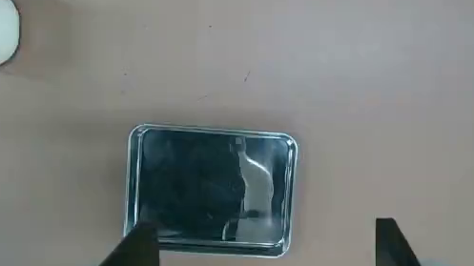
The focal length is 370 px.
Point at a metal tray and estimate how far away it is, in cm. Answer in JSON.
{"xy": [214, 188], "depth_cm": 59.1}
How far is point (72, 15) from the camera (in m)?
0.58
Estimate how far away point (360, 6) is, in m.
0.59
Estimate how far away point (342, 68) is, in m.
0.60
